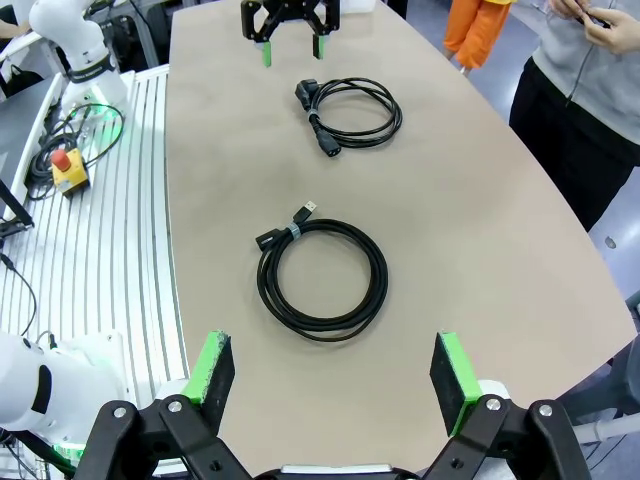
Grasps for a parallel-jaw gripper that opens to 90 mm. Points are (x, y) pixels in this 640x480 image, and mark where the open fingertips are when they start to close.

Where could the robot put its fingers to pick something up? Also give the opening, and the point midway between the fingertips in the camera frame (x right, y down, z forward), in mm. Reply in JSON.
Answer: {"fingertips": [[251, 272], [286, 273]], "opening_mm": 42, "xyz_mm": [-62, 30, 423]}

